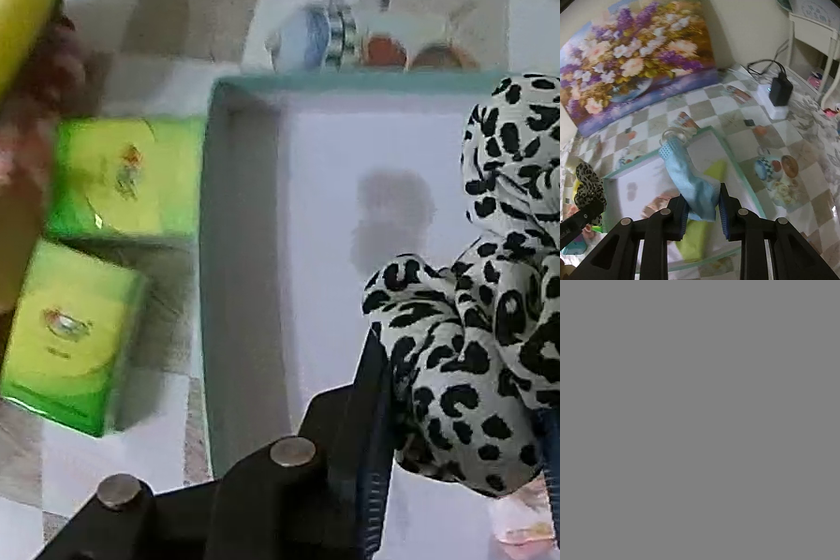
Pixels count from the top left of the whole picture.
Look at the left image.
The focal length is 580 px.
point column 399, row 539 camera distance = 8 inches
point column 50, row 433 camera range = 9 inches
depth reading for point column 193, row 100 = 10 inches
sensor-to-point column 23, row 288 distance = 8 inches
